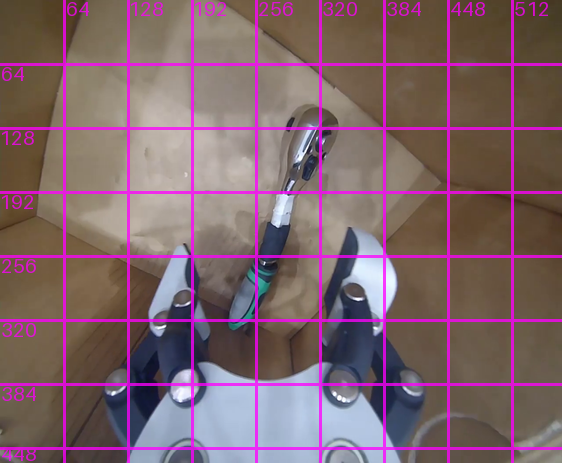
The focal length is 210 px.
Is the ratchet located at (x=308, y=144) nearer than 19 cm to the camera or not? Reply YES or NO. YES.
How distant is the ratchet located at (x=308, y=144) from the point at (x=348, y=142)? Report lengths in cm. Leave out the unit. 4.8
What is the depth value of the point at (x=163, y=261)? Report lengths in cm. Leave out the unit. 20.4
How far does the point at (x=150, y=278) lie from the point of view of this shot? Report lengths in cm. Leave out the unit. 21.0
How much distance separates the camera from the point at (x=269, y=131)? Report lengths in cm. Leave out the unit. 15.8
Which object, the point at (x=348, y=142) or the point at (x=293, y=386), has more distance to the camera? point at (x=348, y=142)
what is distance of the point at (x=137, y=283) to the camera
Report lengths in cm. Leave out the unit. 19.9
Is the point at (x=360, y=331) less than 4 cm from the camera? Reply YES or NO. NO.
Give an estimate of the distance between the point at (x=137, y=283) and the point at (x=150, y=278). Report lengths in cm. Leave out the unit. 1.3
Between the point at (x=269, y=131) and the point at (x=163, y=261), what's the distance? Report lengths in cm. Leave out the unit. 15.4
